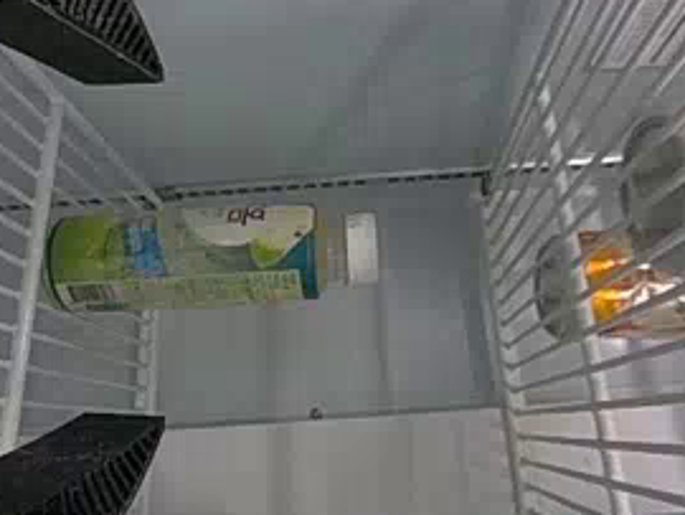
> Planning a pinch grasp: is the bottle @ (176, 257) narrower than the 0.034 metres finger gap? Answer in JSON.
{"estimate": false}
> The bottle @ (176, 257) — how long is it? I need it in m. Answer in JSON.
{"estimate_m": 0.174}
